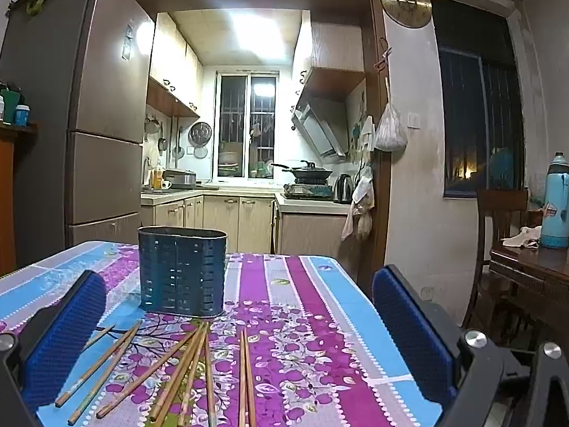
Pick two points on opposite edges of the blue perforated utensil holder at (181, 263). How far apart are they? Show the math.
Actual size: about 14.2 cm
Edges: (139, 269), (224, 274)
Size in pixels = sqrt((224 - 139)^2 + (274 - 269)^2) = 85 px
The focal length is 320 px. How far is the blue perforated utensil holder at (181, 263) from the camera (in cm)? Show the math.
Distance from the camera = focal length * actual size / size in pixels = 320 * 14.2 / 85 = 53.5 cm
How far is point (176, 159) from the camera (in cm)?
387.3
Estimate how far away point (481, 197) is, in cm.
154.1
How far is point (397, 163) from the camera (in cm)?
158.3
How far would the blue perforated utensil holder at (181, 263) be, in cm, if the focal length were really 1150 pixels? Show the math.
Distance from the camera = focal length * actual size / size in pixels = 1150 * 14.2 / 85 = 192.1 cm
